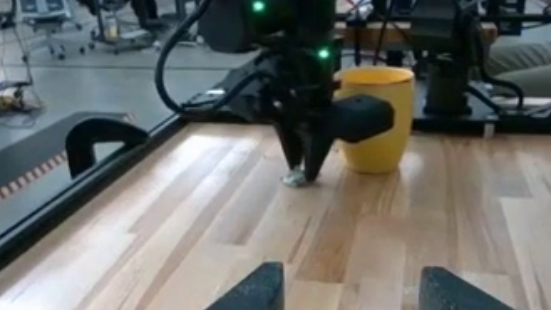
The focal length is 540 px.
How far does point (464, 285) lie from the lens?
91 mm

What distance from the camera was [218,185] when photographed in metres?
0.617

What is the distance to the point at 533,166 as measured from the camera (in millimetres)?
613

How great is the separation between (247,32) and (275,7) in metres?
0.035

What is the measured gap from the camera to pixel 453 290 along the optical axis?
0.089 meters

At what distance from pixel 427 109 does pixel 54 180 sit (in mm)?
2943

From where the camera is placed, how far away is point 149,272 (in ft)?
1.480

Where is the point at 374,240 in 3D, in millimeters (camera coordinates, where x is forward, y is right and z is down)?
(476, 89, 76)

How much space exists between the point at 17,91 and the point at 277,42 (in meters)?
4.635

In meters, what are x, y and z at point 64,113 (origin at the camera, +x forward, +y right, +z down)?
(4.241, -1.586, -0.307)

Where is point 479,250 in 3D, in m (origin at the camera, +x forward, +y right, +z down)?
(0.449, 0.175, 0.082)

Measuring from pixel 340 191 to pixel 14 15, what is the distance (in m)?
5.302

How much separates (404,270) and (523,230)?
0.134 metres

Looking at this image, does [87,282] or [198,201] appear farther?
[198,201]

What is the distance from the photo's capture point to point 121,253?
485 mm

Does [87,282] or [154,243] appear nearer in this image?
[87,282]

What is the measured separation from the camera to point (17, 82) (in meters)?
4.806

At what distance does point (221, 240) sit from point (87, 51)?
5.959 m

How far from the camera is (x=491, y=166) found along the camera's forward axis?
620mm

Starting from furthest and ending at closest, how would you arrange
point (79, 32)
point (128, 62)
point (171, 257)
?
point (79, 32) > point (128, 62) > point (171, 257)

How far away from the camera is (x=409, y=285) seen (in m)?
0.408

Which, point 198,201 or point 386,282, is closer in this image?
point 386,282

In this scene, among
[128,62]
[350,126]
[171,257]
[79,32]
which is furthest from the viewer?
[79,32]
